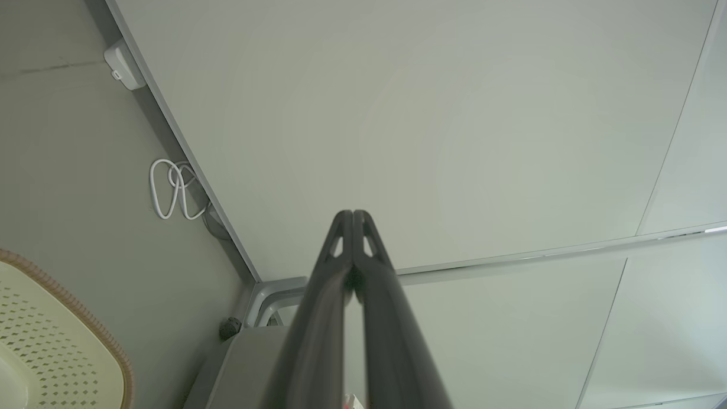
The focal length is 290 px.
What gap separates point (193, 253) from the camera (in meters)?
0.776

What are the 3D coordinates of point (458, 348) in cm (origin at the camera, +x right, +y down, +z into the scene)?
(37.6, 57.0, 114.7)

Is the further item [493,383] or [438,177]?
[493,383]

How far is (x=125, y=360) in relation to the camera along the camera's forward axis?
38.0cm

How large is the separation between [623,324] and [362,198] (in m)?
1.081

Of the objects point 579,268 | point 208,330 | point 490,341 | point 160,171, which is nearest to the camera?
point 160,171

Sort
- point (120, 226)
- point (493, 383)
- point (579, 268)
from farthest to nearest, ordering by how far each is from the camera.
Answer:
point (493, 383)
point (579, 268)
point (120, 226)

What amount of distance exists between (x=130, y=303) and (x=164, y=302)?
88 millimetres

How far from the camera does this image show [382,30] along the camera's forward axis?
565 mm

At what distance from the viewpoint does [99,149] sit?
0.547 meters

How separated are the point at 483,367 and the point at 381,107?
1.164 metres

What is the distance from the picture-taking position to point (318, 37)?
22.53 inches

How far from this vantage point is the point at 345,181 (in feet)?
2.476

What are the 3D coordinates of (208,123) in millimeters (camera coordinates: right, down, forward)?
(-367, -191, 669)

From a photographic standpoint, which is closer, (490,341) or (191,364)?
(191,364)

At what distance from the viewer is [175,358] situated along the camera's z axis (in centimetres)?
66.1

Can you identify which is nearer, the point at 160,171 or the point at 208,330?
the point at 160,171

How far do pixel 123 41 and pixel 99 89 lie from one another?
123 millimetres

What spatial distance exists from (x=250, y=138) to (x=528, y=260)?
866 millimetres

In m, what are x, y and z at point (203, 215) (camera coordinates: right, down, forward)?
(-0.471, 0.032, 0.837)

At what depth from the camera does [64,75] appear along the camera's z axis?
19.30 inches

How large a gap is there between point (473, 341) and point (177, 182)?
115.1cm

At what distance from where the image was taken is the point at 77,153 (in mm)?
503
